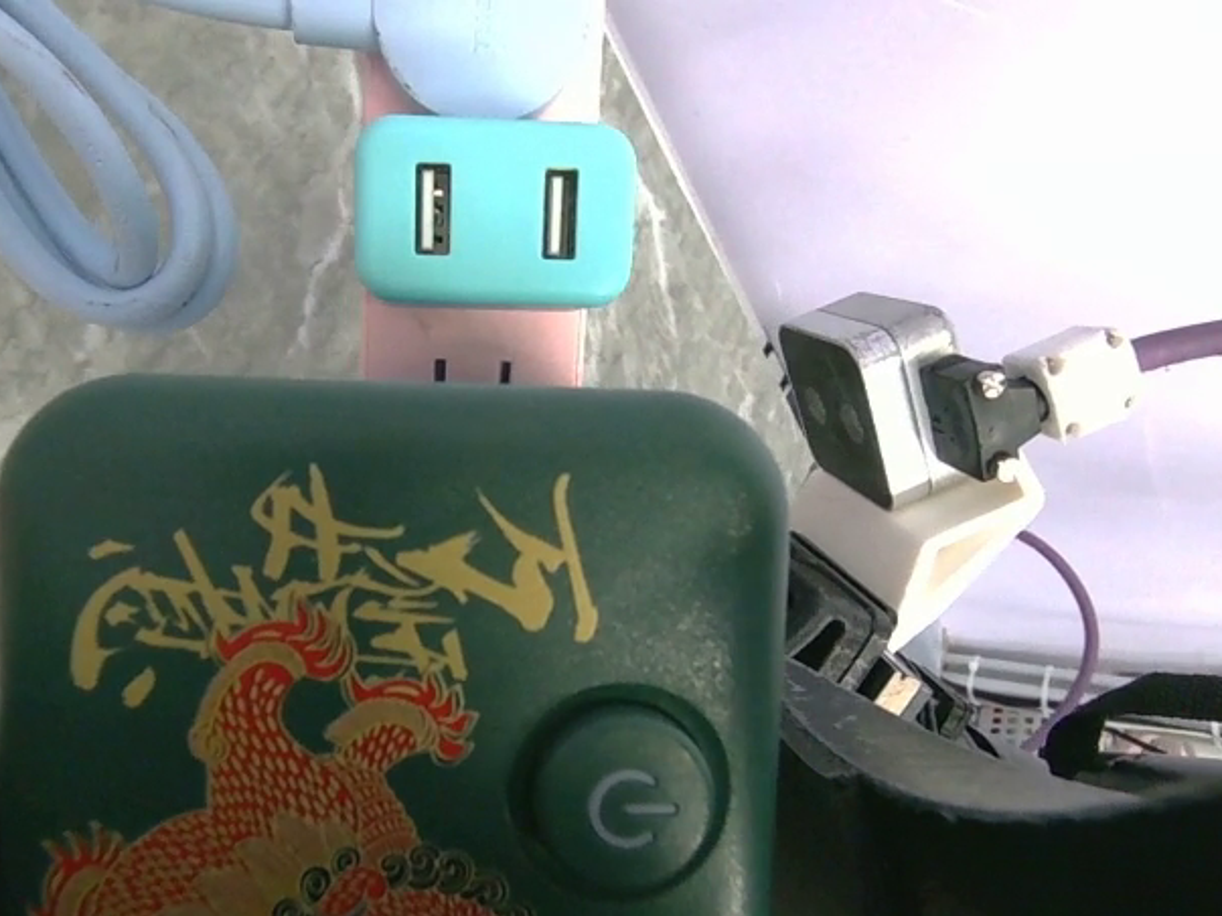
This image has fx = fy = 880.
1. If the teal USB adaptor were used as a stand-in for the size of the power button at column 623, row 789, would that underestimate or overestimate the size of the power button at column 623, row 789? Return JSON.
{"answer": "overestimate"}
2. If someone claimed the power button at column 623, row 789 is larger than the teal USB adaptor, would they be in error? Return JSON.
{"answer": "yes"}
